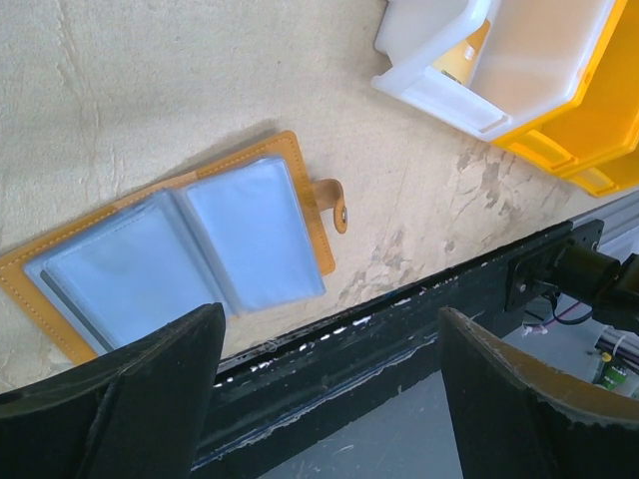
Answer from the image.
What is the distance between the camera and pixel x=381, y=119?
roughly 29 cm
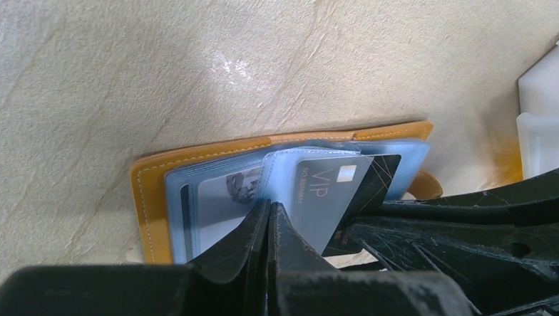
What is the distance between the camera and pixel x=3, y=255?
roughly 12 cm
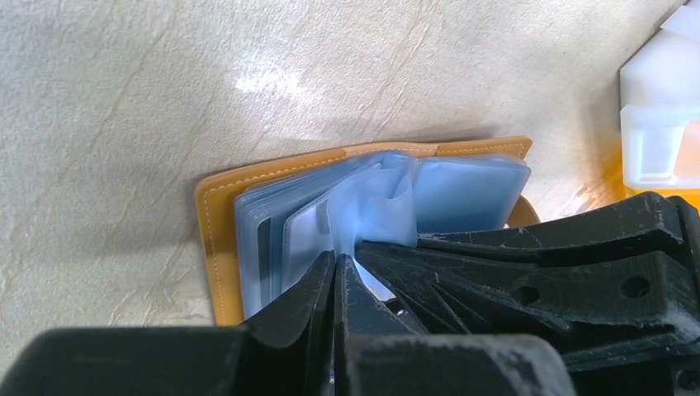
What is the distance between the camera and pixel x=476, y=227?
roughly 18 cm
